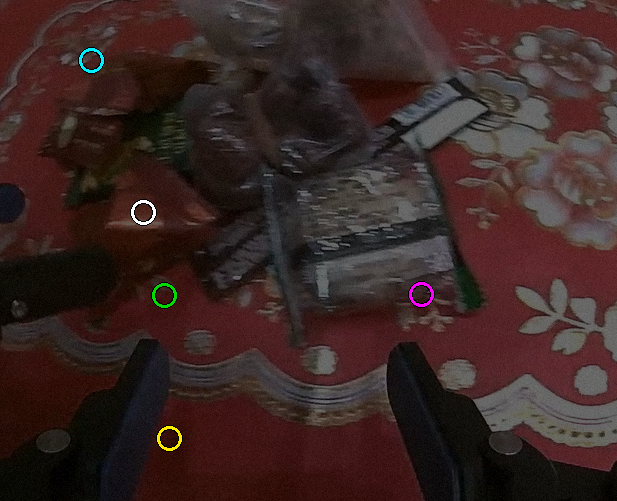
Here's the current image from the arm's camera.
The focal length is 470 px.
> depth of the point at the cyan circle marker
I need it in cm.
27.8cm from the camera.
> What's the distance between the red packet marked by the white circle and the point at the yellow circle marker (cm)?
About 8.6cm, straight-line.
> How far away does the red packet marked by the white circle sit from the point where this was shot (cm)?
It's 16.9cm away.
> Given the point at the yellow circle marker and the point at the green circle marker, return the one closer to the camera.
Pretty sure it's the point at the yellow circle marker.
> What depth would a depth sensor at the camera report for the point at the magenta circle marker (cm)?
About 15.4cm.
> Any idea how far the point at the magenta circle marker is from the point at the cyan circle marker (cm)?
Close to 26.6cm.
